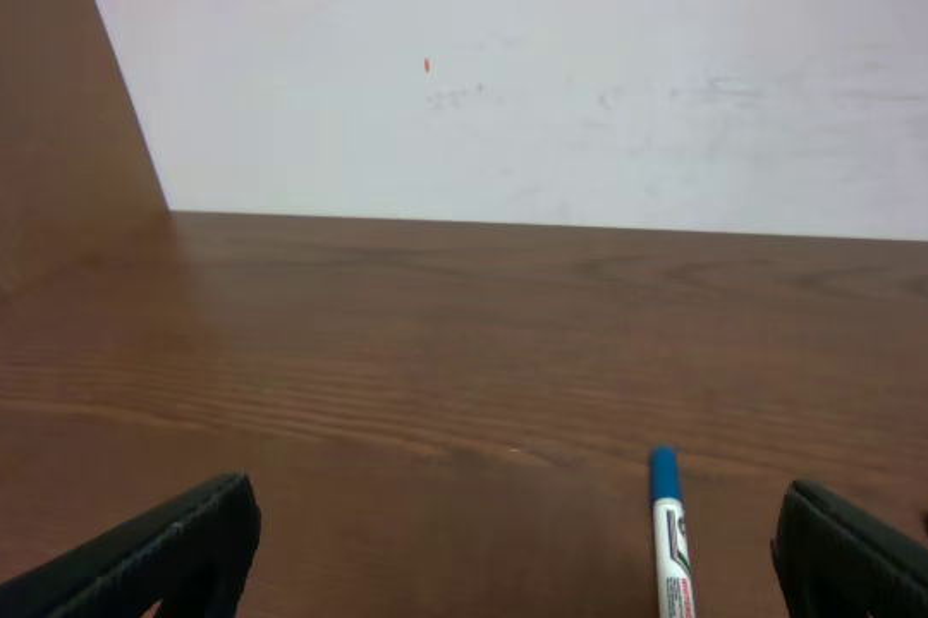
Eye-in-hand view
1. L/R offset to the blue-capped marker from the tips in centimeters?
Right by 7.3 centimeters
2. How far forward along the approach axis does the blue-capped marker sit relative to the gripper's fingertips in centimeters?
10.5 centimeters
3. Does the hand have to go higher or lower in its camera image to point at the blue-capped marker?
Down
